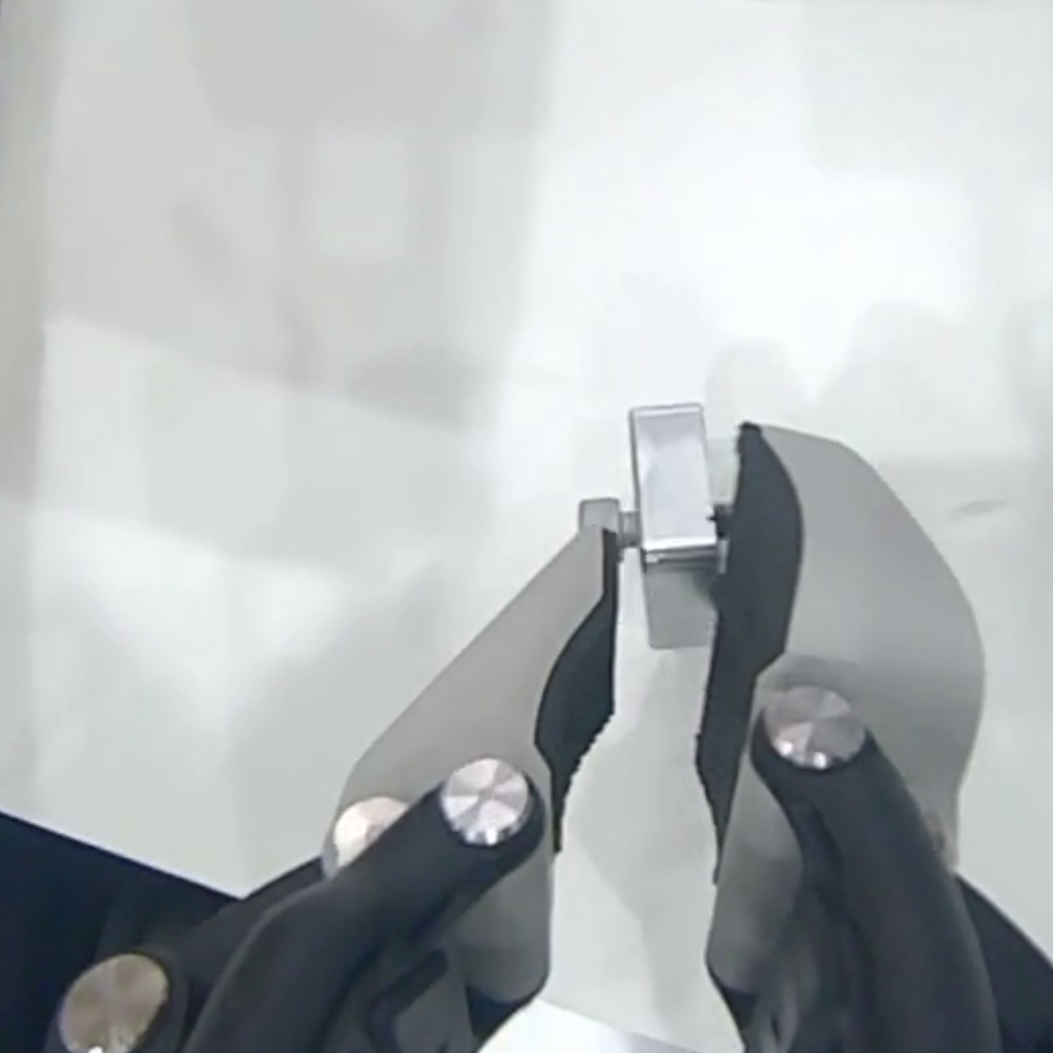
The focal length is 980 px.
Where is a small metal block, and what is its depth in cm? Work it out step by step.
Pixel: (669, 458)
Opposite edges: (659, 405), (690, 647)
Apparent span = √((690 - 659)² + (647 - 405)²) = 244 px
Physical span ≈ 3.2 cm
Distance from the camera = focal length · physical span / apparent span = 980 · 3.2 / 244 = 12.9 cm
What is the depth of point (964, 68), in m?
0.15
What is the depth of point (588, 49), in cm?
16.4
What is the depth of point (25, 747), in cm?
22.2
